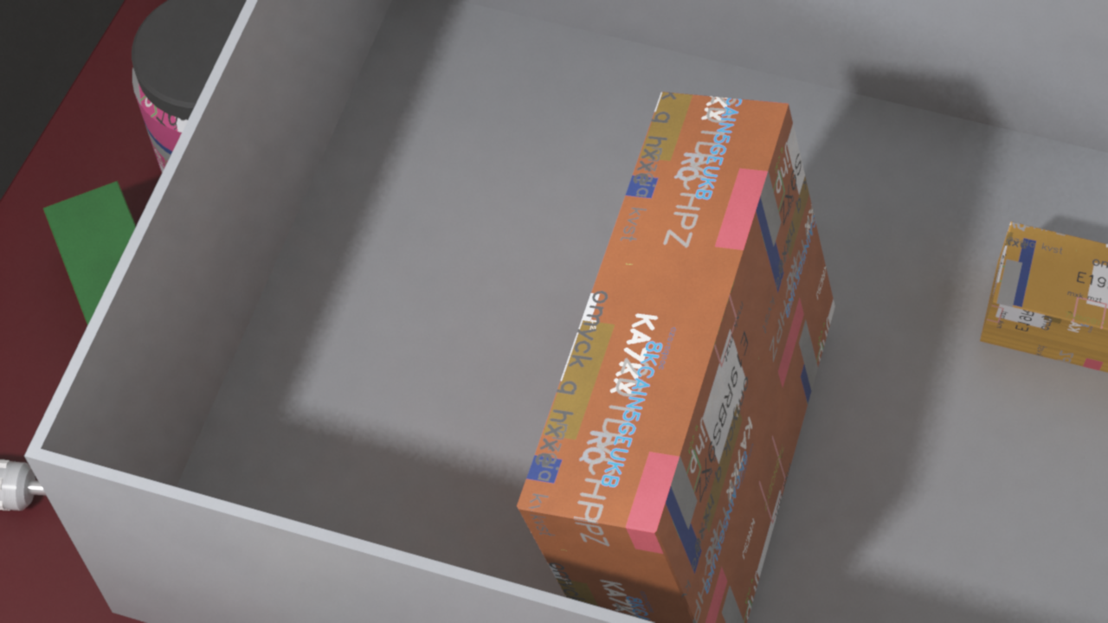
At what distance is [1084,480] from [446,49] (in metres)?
0.416

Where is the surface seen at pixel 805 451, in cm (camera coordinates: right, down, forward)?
(12.4, 6.9, 99.4)

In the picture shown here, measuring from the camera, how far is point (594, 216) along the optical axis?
1.065 m

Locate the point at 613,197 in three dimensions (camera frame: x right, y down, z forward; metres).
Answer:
(0.031, -0.060, 1.071)

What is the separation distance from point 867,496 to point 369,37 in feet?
1.234

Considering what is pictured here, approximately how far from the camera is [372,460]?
996 mm

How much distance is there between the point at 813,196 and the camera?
1069mm

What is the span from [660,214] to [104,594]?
31.7 cm

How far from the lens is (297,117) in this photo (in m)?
1.029

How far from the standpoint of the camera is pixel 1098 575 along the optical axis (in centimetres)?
95.8

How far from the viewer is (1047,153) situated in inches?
42.49

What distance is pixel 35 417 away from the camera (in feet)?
3.330

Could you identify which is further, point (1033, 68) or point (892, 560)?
point (1033, 68)

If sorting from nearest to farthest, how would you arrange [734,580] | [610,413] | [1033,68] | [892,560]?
[610,413] < [734,580] < [892,560] < [1033,68]

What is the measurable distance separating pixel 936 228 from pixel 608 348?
28.7 cm

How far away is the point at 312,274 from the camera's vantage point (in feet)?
3.447

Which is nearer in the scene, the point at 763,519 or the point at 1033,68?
the point at 763,519
